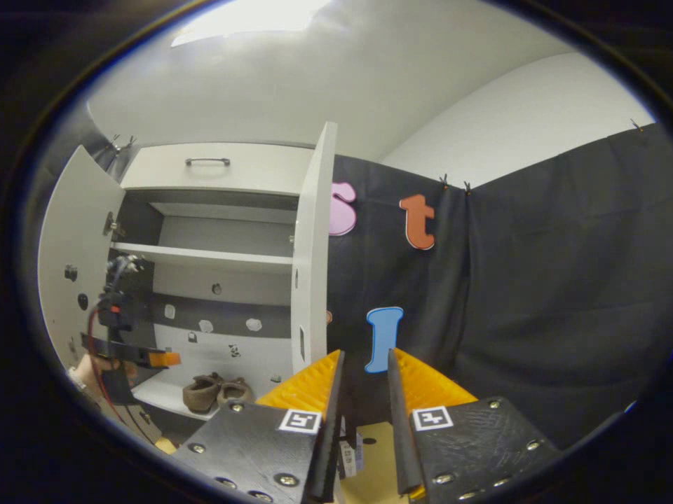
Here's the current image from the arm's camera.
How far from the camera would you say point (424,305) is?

0.799 m

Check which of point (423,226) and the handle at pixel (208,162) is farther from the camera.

Point (423,226)

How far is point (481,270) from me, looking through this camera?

0.811 m

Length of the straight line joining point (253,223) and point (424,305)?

0.701 m

